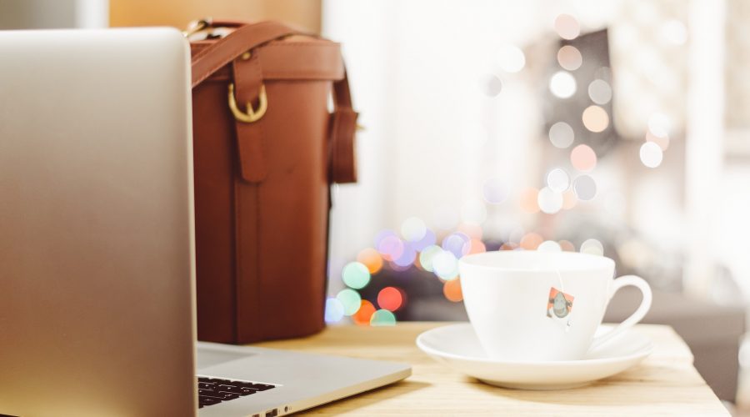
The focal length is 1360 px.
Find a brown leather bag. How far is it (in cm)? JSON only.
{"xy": [266, 177], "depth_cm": 102.8}
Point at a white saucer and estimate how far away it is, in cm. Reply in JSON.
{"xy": [532, 373], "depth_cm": 83.6}
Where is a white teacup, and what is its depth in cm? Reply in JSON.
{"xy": [542, 302], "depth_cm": 85.4}
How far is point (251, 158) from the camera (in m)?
1.014
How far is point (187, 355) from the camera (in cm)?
71.9
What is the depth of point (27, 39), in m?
0.730
